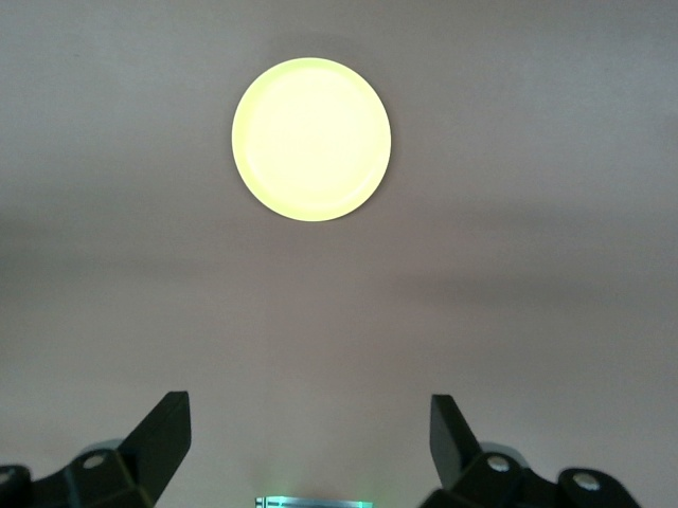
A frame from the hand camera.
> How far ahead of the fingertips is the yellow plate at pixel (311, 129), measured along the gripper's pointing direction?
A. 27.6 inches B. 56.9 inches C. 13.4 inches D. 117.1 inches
C.
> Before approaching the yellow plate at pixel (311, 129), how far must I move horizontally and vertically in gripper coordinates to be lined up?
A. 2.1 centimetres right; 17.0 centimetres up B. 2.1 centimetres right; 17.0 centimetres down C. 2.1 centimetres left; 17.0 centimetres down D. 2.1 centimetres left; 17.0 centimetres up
D.
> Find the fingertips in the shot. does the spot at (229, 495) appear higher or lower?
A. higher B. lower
B.
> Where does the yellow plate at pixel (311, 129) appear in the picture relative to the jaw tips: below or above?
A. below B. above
B.
